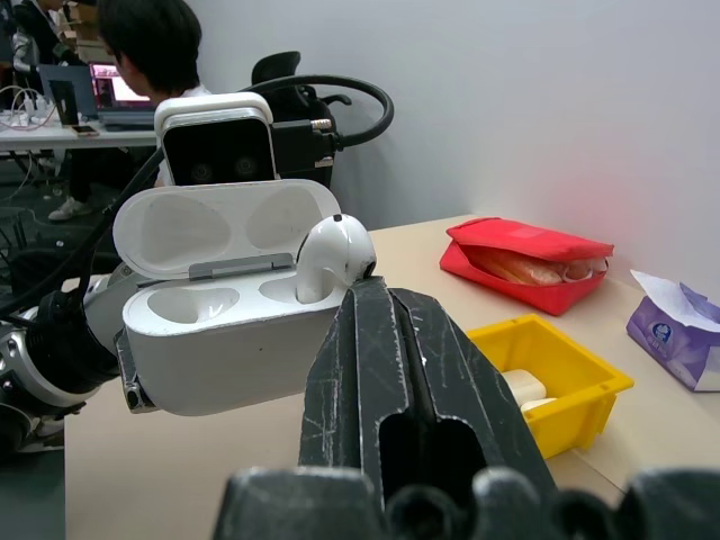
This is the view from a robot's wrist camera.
At which pixel can you see an earbud, and how far away, in inches?
(333, 257), 4.2in
How far into the scene is pixel (117, 62), counting from the camera?
37.3in
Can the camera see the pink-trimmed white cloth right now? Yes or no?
no
